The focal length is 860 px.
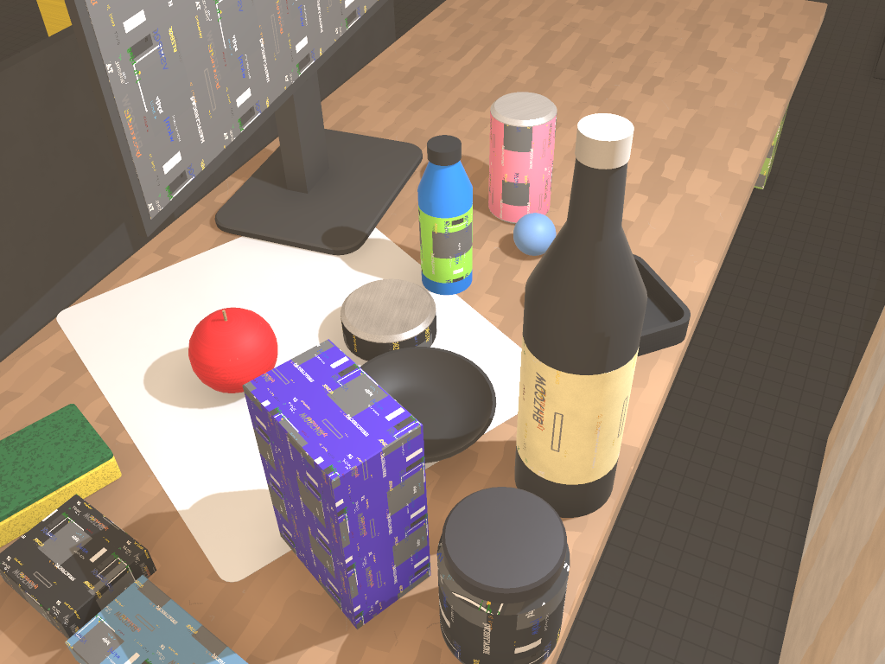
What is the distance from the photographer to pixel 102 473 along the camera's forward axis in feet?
2.155

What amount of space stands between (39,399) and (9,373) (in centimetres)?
4.9

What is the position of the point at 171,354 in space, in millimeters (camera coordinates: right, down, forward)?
(-244, 21, 775)

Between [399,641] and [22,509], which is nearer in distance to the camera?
[399,641]

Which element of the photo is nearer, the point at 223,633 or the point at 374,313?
the point at 223,633

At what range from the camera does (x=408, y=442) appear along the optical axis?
49.6 centimetres

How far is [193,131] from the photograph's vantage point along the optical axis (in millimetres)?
700

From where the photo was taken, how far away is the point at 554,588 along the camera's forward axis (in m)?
0.501

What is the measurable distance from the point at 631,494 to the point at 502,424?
113.5 centimetres

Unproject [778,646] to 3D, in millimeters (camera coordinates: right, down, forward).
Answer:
(590, 552, 1513)

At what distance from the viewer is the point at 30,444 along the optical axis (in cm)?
66.1

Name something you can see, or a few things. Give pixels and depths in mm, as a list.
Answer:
- bottle [445,219]: 769 mm

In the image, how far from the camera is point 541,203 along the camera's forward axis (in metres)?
0.899

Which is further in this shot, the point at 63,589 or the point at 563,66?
the point at 563,66

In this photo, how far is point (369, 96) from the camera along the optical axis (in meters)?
1.132

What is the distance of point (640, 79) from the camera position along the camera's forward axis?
115.1 centimetres

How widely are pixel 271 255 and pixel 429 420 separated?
0.283m

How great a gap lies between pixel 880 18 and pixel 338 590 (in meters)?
3.701
